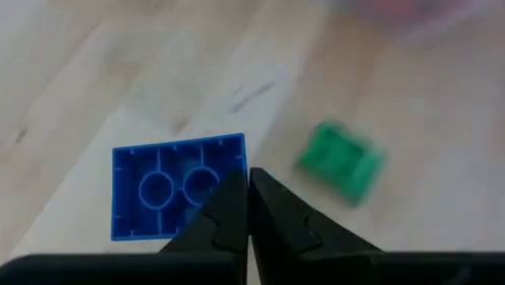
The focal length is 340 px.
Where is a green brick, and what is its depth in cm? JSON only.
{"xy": [343, 159], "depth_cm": 19.9}
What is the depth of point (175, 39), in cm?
23.2
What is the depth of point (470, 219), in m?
0.20
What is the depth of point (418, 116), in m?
0.22
